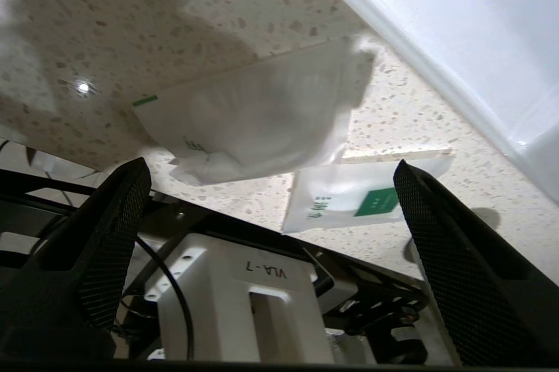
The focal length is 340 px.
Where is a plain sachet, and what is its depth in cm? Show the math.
Position in the image: (255, 123)
Edges: (162, 146), (364, 91)
Apparent span = √((364 - 162)² + (146 - 91)²) = 209 px
Physical span ≈ 9.8 cm
Depth = focal length · physical span / apparent span = 340 · 9.8 / 209 = 15.9 cm
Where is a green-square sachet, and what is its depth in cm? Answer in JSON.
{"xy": [365, 202], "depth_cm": 21.1}
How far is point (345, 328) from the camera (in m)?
0.62
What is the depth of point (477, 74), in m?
0.17
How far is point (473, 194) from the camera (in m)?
0.24
